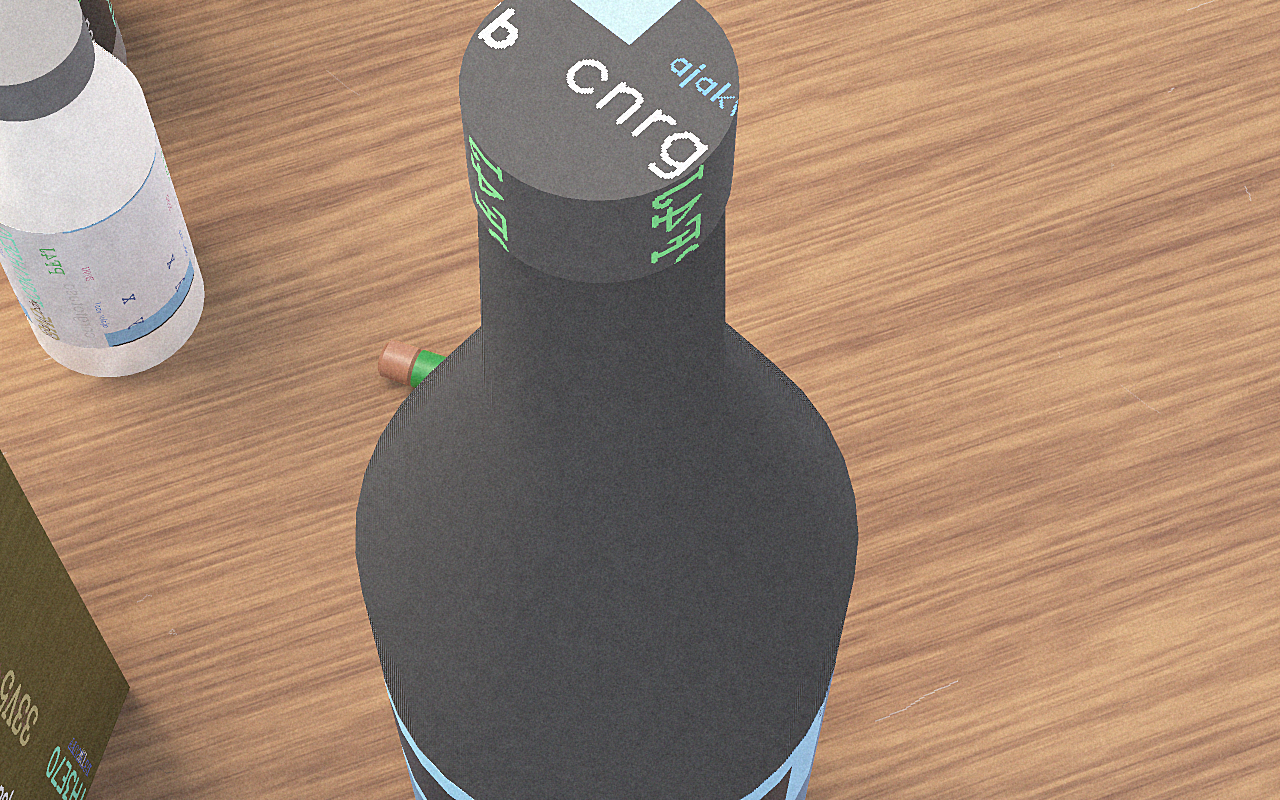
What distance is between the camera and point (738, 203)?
1.951ft

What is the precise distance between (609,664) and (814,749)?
94 mm

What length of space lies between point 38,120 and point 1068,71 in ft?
0.90

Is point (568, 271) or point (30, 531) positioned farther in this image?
point (30, 531)

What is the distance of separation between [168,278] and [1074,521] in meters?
0.22

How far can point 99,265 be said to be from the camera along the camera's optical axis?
0.53 meters

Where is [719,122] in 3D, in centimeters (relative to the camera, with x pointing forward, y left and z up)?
(24.5, -0.8, 2.9)

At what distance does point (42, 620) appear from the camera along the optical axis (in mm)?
465

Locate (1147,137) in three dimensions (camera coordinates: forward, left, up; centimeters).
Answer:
(60.5, -13.3, 6.9)

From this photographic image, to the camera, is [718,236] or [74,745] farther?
[74,745]

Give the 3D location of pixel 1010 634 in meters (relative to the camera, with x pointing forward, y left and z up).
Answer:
(0.541, -0.087, -0.055)

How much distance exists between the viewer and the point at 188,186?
59.6 centimetres

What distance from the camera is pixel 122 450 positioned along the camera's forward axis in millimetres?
561

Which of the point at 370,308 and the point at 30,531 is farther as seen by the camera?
the point at 370,308

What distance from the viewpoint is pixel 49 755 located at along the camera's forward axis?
0.49 meters

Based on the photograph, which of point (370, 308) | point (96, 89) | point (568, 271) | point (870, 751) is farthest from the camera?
point (370, 308)

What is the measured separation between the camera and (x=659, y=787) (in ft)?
1.13

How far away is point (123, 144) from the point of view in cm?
50.3

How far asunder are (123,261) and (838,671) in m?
0.19

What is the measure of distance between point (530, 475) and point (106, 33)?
1.086 ft

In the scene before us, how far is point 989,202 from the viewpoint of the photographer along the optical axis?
595 mm

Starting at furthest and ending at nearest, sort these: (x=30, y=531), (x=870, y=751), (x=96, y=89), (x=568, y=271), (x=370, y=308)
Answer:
(x=370, y=308) → (x=870, y=751) → (x=96, y=89) → (x=30, y=531) → (x=568, y=271)

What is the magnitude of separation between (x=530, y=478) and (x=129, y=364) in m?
0.29
